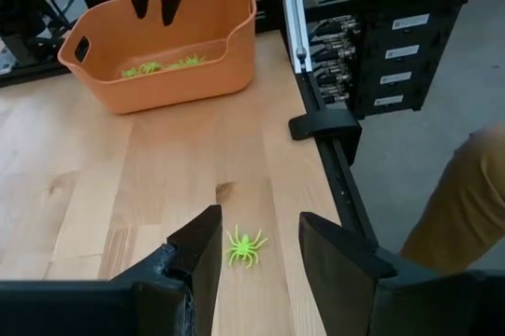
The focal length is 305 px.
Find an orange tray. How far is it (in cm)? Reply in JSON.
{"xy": [162, 57], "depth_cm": 41.4}
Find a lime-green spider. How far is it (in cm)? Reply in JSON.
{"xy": [243, 246], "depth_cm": 21.8}
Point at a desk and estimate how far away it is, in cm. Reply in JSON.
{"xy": [40, 187], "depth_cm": 30.5}
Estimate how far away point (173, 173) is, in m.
0.28
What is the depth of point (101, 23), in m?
0.37
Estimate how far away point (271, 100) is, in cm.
32.4
